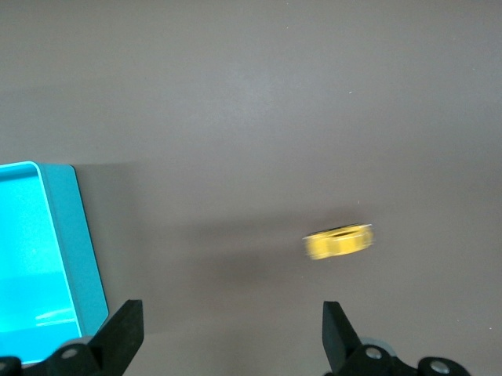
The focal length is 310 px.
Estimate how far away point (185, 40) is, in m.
0.515
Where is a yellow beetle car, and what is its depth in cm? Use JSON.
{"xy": [347, 239], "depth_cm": 51.8}
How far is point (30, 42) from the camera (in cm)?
51.8
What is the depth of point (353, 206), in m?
0.554
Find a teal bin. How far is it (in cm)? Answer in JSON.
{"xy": [52, 305], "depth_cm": 58.9}
